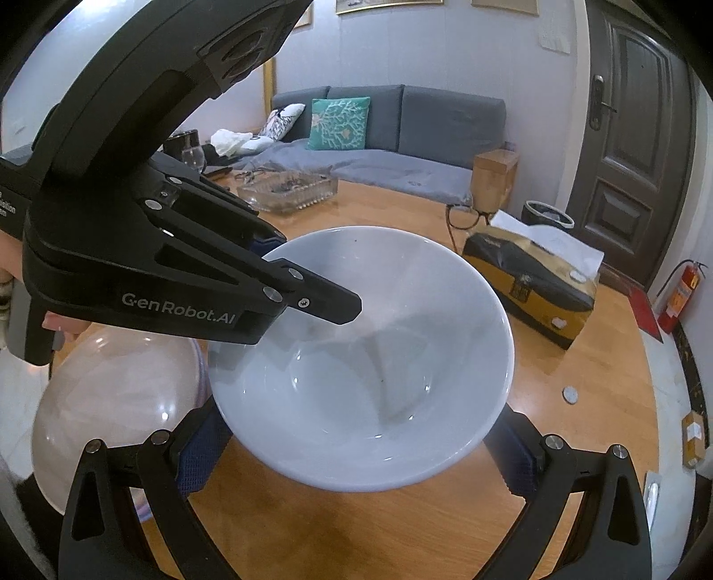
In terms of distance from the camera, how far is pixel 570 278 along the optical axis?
0.701 feet

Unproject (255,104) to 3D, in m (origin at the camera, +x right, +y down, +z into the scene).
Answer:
(-0.870, -1.716, 1.792)

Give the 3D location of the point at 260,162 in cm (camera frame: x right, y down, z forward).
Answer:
(-53.8, -79.2, 133.7)

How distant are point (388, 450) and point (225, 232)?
130mm

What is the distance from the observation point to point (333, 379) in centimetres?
13.7

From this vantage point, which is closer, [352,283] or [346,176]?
[352,283]

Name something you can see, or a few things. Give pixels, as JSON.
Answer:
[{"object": "stacked plates", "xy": [116, 393]}]

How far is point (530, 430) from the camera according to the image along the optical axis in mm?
70

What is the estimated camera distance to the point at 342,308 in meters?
0.137

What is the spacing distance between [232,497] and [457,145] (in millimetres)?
1638

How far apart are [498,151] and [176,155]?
128.5 centimetres

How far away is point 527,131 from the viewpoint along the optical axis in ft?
3.547

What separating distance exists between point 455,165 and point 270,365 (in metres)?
1.561

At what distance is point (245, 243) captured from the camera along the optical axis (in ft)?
0.458

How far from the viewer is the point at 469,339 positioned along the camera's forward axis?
117 mm

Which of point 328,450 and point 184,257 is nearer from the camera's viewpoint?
point 184,257

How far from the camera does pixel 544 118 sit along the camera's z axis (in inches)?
38.15

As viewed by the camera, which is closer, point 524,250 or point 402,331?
point 402,331
